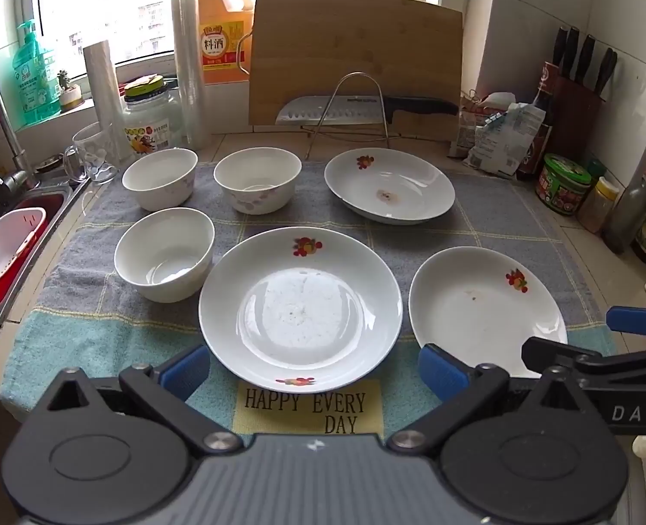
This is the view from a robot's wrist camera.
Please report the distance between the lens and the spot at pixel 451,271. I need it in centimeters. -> 30.4 centimeters
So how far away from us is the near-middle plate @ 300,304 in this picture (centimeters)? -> 28.8 centimeters
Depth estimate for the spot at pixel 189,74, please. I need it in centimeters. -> 40.4 centimeters
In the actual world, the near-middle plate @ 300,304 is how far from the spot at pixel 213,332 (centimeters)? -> 8.4 centimeters
